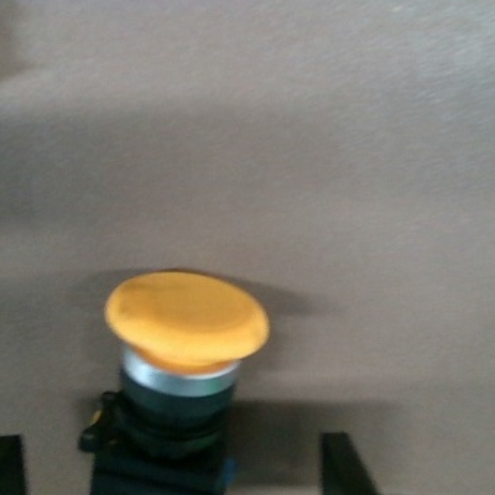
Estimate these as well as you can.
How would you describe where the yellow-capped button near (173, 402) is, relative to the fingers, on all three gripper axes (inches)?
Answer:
Right: 0.1 inches / up: 1.0 inches / back: 1.1 inches.
